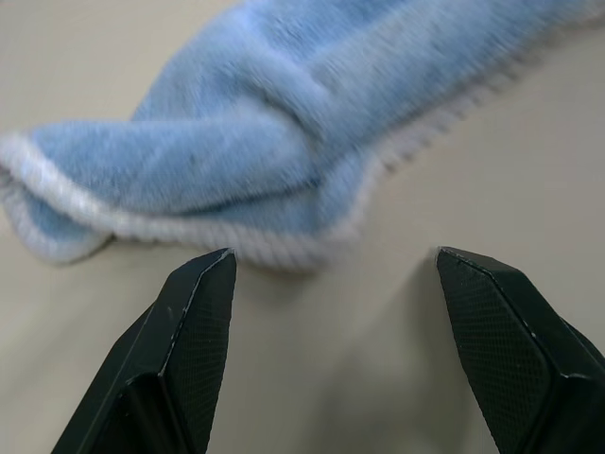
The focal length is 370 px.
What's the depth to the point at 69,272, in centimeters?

12.6 centimeters.

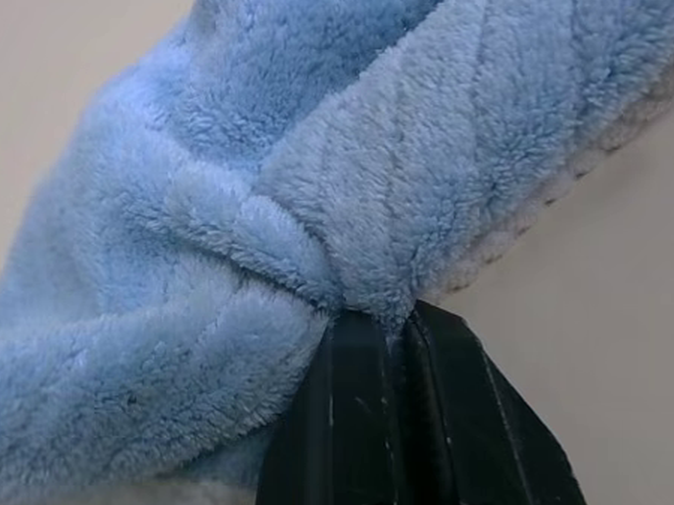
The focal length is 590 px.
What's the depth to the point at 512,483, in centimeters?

6.2 centimeters.

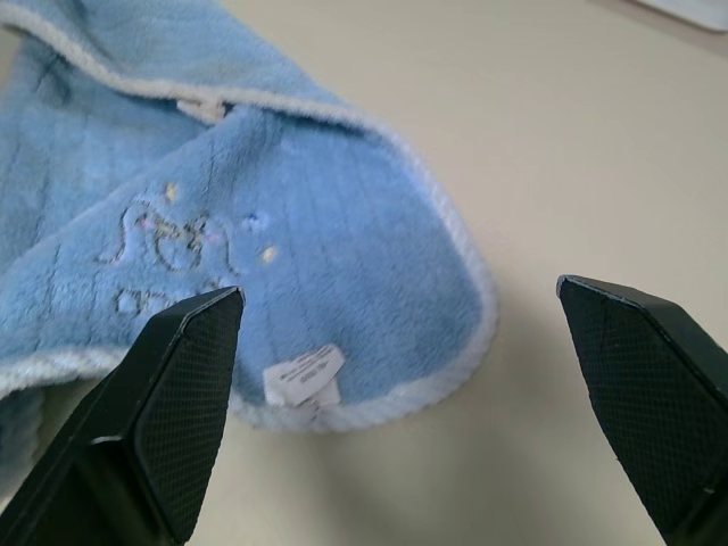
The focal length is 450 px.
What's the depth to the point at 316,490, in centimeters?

12.5 centimeters.

